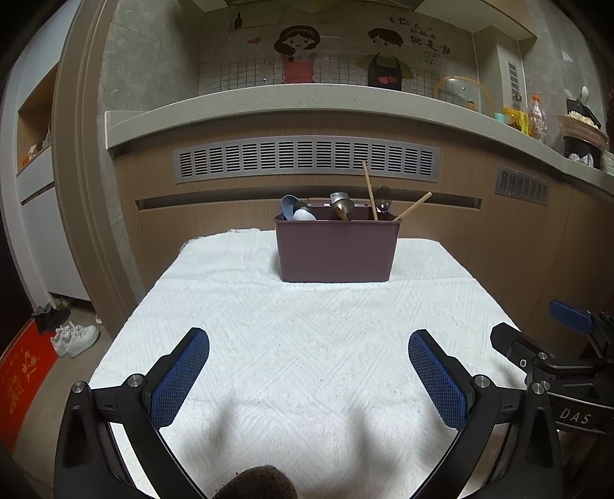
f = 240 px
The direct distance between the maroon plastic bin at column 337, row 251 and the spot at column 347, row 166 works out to 0.206 m.
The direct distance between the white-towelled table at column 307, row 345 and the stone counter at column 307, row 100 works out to 0.400 m.
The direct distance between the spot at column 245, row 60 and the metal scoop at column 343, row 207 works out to 0.915 m.
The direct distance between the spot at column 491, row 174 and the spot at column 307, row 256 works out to 0.506 m.
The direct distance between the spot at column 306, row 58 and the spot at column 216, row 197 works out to 0.774 m.
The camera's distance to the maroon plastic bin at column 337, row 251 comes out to 0.337 m.
